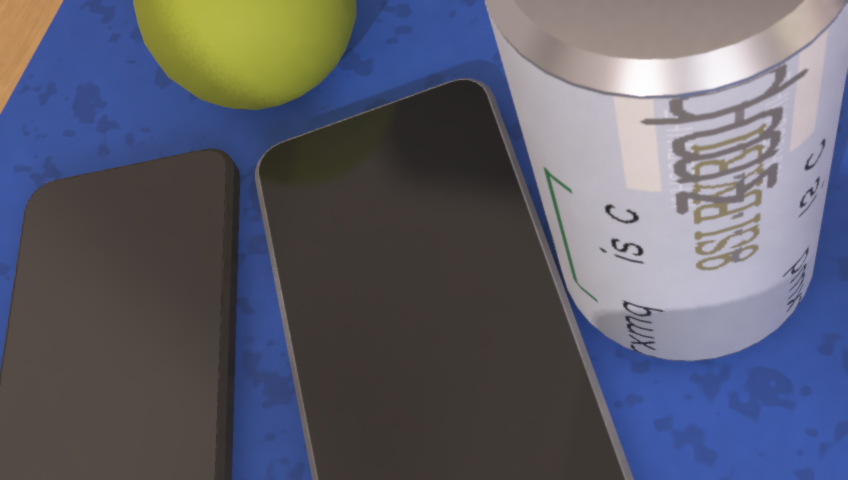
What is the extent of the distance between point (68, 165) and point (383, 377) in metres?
0.147

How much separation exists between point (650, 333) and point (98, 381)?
0.156 m

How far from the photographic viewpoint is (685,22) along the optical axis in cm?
16.8

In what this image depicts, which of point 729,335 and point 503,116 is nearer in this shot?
point 729,335

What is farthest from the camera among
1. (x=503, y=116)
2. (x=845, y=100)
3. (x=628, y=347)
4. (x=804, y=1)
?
(x=503, y=116)

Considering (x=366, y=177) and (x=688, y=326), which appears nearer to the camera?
(x=688, y=326)

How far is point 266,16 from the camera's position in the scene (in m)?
0.295

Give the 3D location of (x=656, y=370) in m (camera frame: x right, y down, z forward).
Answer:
(0.060, 0.034, 0.269)

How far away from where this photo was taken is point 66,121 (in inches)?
14.30

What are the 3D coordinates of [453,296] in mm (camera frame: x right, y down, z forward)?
(8, 15, 284)

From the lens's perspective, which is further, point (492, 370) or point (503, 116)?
point (503, 116)

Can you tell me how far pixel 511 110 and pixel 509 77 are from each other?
4.82 inches

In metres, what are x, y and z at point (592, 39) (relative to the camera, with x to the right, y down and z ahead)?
(0.028, -0.033, 0.171)

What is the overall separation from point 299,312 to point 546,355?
0.235 feet

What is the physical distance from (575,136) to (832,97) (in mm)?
48

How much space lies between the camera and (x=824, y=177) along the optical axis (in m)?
0.217

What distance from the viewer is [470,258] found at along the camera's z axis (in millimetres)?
288

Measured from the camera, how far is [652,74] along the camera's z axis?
0.547 ft

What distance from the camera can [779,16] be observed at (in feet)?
0.539

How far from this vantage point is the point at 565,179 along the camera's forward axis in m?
0.207

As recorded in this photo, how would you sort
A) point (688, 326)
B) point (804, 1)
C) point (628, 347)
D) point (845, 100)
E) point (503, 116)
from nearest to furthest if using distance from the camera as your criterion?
1. point (804, 1)
2. point (688, 326)
3. point (628, 347)
4. point (845, 100)
5. point (503, 116)

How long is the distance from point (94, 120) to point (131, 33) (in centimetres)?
3.8

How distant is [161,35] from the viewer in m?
0.304
